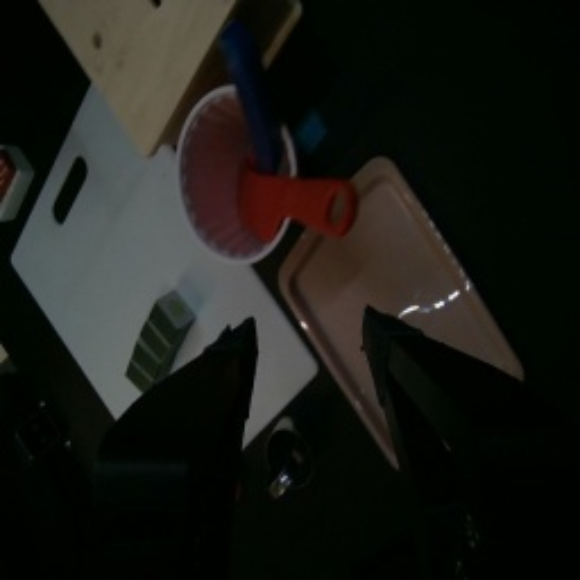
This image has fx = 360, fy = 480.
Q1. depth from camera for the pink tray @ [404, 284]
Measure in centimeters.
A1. Approximately 34.3 cm.

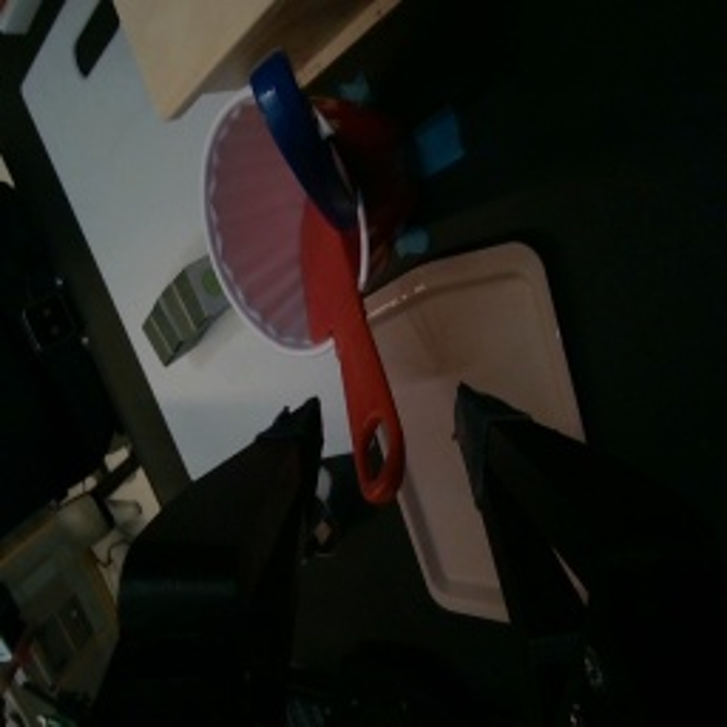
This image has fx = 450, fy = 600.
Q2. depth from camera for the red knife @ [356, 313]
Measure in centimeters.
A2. Approximately 16.3 cm.

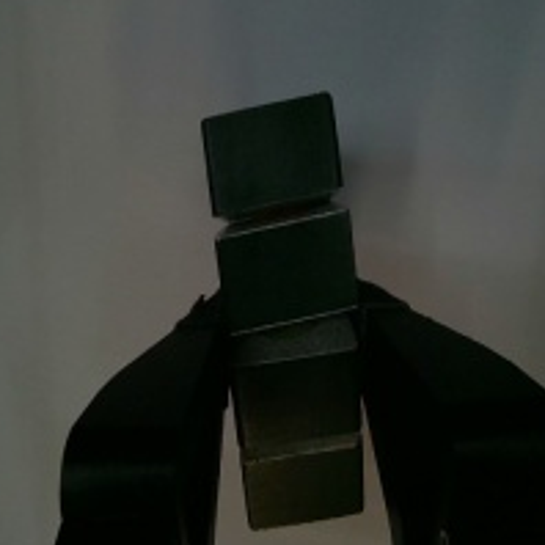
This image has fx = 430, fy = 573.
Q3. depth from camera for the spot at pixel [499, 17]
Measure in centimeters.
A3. Approximately 15.6 cm.

